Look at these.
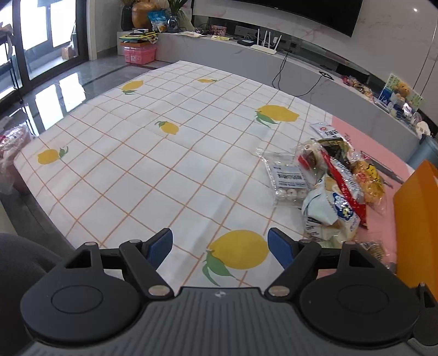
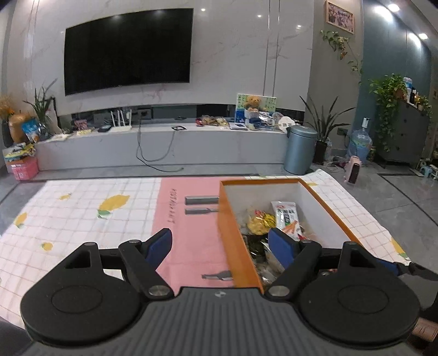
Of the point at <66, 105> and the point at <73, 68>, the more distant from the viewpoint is the point at <66, 105>.
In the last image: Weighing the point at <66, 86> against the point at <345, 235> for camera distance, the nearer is the point at <345, 235>.
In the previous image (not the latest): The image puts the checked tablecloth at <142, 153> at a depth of 28.7 centimeters.
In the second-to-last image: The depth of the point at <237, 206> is 25.3 centimeters.
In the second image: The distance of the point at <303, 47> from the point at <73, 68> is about 217.6 centimeters.
